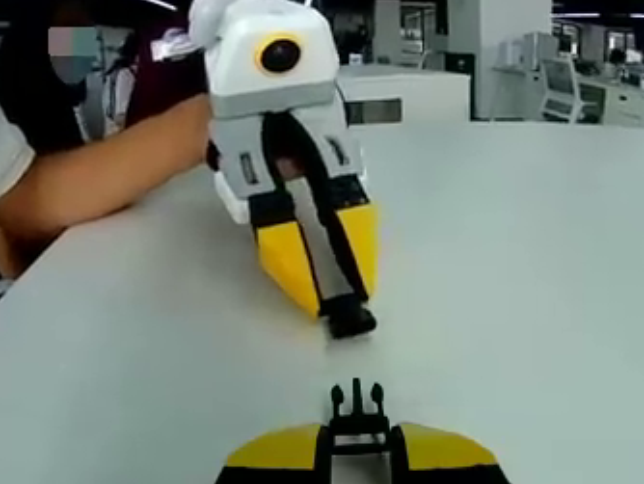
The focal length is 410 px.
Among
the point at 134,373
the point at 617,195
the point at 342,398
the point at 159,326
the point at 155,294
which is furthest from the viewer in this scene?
the point at 617,195

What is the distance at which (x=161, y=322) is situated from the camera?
8.03 inches

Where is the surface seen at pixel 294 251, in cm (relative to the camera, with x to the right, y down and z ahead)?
(-1.4, 0.5, 19.7)

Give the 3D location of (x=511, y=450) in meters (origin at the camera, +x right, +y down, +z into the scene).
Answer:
(0.063, 0.072, 0.115)

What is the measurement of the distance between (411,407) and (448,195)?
0.23m

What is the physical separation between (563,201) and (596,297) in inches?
6.07

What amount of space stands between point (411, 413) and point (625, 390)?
0.302 feet

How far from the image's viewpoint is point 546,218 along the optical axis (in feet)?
0.92

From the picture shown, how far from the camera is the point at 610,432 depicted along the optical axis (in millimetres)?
109

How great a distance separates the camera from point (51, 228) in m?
0.34

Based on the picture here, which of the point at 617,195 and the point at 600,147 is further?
the point at 600,147

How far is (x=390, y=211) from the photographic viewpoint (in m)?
0.31

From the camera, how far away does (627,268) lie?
0.20m

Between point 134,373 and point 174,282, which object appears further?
point 174,282

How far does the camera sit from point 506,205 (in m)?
0.31

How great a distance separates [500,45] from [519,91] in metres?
0.77

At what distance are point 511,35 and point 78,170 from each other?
4.84 meters

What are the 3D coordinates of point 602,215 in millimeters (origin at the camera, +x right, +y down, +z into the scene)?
(231, -24, 280)

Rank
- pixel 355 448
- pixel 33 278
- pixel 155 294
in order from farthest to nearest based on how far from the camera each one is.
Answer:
pixel 33 278, pixel 155 294, pixel 355 448

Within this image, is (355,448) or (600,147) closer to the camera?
(355,448)

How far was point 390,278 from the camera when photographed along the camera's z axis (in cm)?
22.5

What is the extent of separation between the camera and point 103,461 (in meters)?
0.12

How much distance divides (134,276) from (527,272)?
0.25m
